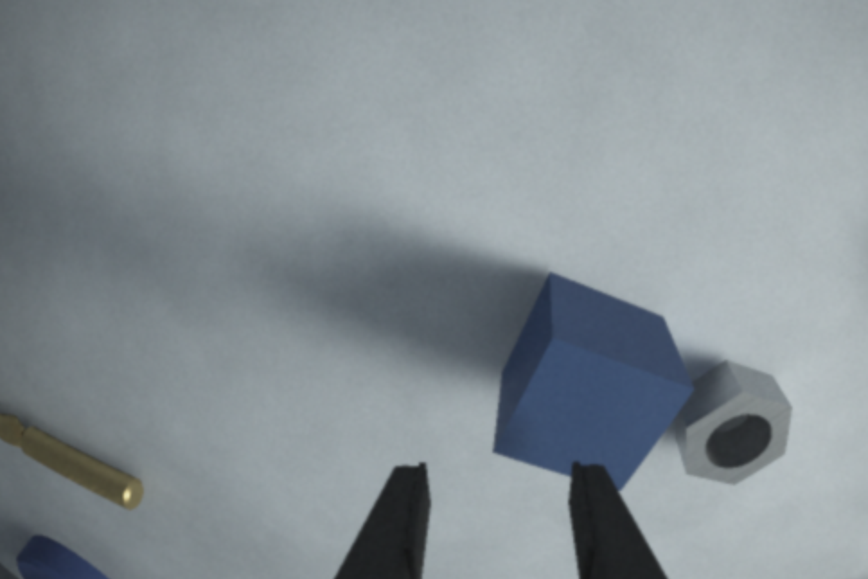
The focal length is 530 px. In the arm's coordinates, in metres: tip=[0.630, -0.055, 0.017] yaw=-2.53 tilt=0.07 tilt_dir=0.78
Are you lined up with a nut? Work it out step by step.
Nut: pixel (737, 443)
Going straight down, the gripper lands at: (502, 449)
Gap right in the image: about 0.058 m
Gap up in the image: about -0.019 m
Image right, in the arm's axes = (cos(yaw), sin(yaw)) = (cos(-2.53), sin(-2.53)) = (-0.819, -0.574)
Image up, in the arm's axes = (-sin(yaw), cos(yaw)) = (0.574, -0.819)
Move = gap right * image right + gap up * image up = 0.058 * (-0.819, -0.574) + (-0.019) * (0.574, -0.819) = (-0.058, -0.018) m
Target = tip + move = (0.630, -0.055) + (-0.058, -0.018) = (0.572, -0.073) m
Length of the move = sqrt((-0.058)^2 + (-0.018)^2) = 0.061 m
Lined up (within 0.02 m)? 0.061 >= 0.02, so no
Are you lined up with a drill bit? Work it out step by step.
Drill bit: pixel (47, 448)
Going straight down, the gripper lands at: (502, 449)
Gap right in the image: about -0.175 m
Gap up in the image: about -0.049 m
Image right, in the arm's axes = (cos(yaw), sin(yaw)) = (cos(-2.53), sin(-2.53)) = (-0.819, -0.574)
Image up, in the arm's axes = (-sin(yaw), cos(yaw)) = (0.574, -0.819)
Move = gap right * image right + gap up * image up = -0.175 * (-0.819, -0.574) + (-0.049) * (0.574, -0.819) = (0.115, 0.141) m
Target = tip + move = (0.630, -0.055) + (0.115, 0.141) = (0.745, 0.086) m
Length of the move = sqrt(0.115^2 + 0.141^2) = 0.182 m
Lined up (within 0.02 m)? 0.182 >= 0.02, so no
